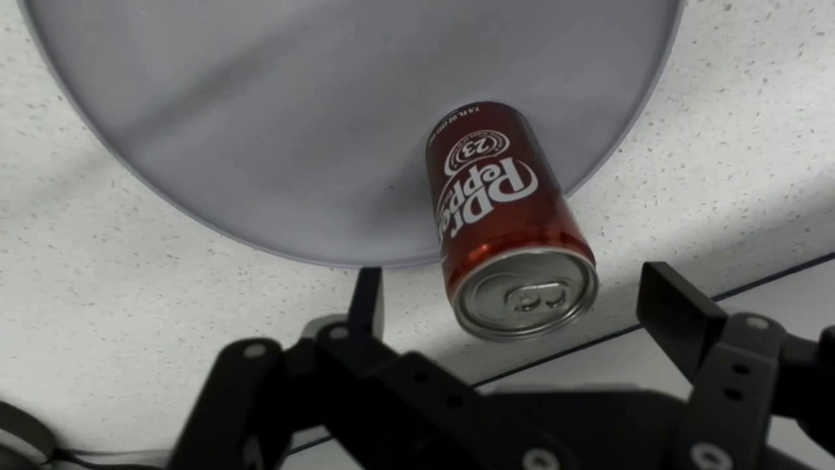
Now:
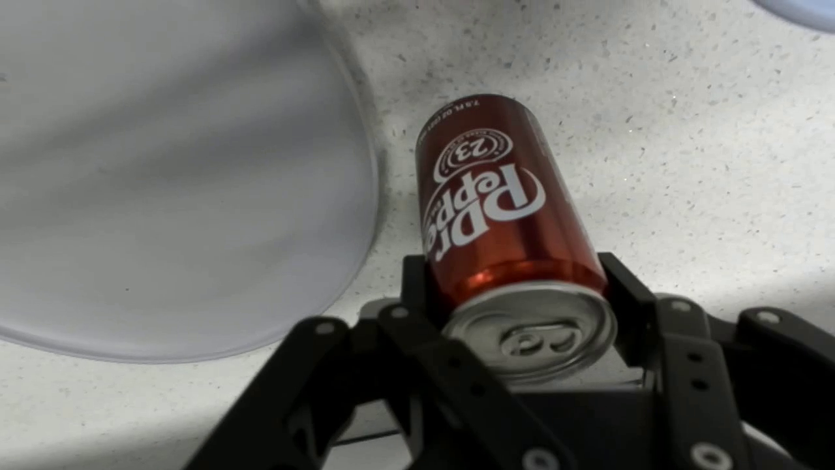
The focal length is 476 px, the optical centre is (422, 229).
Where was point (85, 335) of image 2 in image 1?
[351, 246]
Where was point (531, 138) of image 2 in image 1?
moved
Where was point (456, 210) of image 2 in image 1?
moved
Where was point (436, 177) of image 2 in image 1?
moved
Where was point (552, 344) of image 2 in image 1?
moved
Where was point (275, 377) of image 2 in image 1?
on the gripper
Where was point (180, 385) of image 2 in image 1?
[426, 299]
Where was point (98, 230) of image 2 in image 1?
[373, 115]
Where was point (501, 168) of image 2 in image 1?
moved
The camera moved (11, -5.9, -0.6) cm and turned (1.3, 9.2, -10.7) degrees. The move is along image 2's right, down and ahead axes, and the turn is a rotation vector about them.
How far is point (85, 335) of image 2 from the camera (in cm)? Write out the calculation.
Same point in image 1: (351, 246)
Lens distortion: small
Corrected for the turn = (351, 246) rotated by (-1.3, -9.2, 10.7) degrees = (268, 236)
Disparity in x = 268 - 85 = 183 px
Pixels from centre = 268 - 422 = -154 px
Depth = (focal length * move right - pixels from centre * move ahead) / disparity = (476 * 11 - (-154) * (-0.6)) / 183 = (5236 - 92.4) / 183 = 5143.6 / 183 = 28.1 cm
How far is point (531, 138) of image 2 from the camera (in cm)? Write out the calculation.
Same point in image 1: it moved, so can't triangulate
Depth: about 17.4 cm
